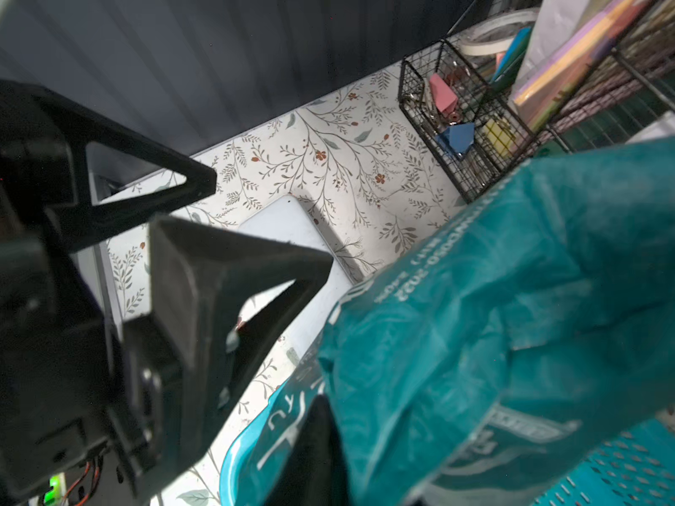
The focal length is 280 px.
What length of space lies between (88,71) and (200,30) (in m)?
0.13

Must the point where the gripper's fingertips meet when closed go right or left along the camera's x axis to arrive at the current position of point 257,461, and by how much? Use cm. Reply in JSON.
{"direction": "left", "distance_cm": 2.8}

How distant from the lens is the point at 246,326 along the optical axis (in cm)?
10.6

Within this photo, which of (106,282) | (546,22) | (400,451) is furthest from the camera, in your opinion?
(106,282)

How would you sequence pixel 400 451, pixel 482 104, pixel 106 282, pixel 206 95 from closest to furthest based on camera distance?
1. pixel 400 451
2. pixel 482 104
3. pixel 106 282
4. pixel 206 95

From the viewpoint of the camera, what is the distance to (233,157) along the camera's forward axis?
41.2 cm

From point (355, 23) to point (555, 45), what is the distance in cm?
26.9

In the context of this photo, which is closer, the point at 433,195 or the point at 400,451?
the point at 400,451

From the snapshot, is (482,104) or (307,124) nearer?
(482,104)

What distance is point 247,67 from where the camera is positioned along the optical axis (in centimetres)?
39.7

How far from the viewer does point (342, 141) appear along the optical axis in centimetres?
40.4

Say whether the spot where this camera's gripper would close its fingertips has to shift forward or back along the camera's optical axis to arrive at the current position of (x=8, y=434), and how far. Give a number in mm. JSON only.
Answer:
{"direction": "back", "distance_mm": 33}

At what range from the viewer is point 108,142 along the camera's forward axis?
12.9cm

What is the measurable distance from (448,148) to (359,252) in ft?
0.55

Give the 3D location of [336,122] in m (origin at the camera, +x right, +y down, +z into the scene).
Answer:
(-0.001, -0.180, 0.414)

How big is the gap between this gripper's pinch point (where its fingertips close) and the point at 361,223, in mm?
285

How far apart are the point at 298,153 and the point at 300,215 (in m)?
0.10

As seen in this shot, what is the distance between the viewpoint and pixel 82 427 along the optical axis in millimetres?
75

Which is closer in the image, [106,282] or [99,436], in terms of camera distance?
[99,436]

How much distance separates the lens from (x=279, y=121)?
0.42m

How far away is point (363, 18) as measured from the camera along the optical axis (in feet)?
1.33

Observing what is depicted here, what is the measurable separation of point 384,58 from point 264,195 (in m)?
0.31

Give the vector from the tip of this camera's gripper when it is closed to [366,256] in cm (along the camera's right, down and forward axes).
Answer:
(3.3, -4.6, 25.7)

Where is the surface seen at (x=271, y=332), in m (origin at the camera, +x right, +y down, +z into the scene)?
(-0.024, 0.027, 0.105)

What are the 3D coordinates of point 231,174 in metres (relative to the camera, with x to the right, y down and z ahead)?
(-0.148, -0.104, 0.403)

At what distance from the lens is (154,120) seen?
40.2 centimetres

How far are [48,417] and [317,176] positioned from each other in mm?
352
